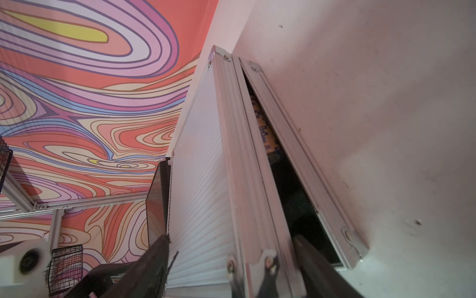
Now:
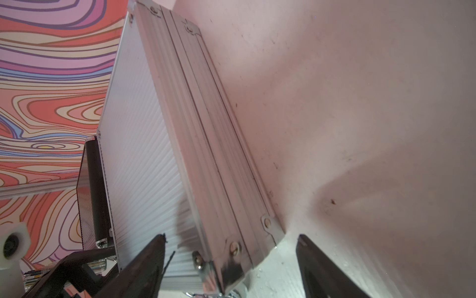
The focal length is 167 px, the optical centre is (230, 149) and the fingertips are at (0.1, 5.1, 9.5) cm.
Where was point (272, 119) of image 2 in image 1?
[340, 141]
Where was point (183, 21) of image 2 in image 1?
[248, 63]
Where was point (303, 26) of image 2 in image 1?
[368, 59]
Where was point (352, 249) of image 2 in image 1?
[449, 273]
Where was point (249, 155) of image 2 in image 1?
[321, 172]
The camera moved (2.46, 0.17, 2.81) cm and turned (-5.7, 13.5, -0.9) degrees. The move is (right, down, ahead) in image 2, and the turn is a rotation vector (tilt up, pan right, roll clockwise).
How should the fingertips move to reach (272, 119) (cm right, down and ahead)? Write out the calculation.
Match in image 1: (340, 141)
Lens distortion: small
Corrected for the turn = (340, 141) rotated by (5.7, -13.5, 0.9) degrees = (291, 127)
Disparity in x = 291 - 272 = 19 px
Pixels from centre = 291 - 230 = 61 px
Depth = (focal length × move right - pixels from centre × move ahead) / disparity = (167 × 2.46 - 61 × 2.81) / 19 = (410.82 - 171.41) / 19 = 239.41 / 19 = 12.6 cm
Right of the camera ≈ 3.2 cm
Down from the camera ≈ -2.1 cm
From the fingertips = (right, down, depth) - fingertips = (3.2, -2.1, 12.6) - (0.1, 5.1, 9.5) = (3.1, -7.2, 3.1) cm
Between the fingers? no
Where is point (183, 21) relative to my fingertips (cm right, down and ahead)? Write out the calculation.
Match in image 1: (248, 63)
Lens distortion: small
Corrected for the turn = (248, 63) rotated by (5.7, -13.5, 0.9) degrees = (210, 41)
Disparity in x = 210 - 183 = 27 px
Pixels from centre = 210 - 230 = -20 px
Depth = (focal length × move right - pixels from centre × move ahead) / disparity = (167 × 2.46 - (-20) × 2.81) / 27 = (410.82 - (-56.2)) / 27 = 467.02 / 27 = 17.3 cm
Right of the camera ≈ -4.8 cm
Down from the camera ≈ -12.3 cm
From the fingertips = (right, down, depth) - fingertips = (-4.8, -12.3, 17.3) - (0.1, 5.1, 9.5) = (-4.9, -17.4, 7.8) cm
Between the fingers? no
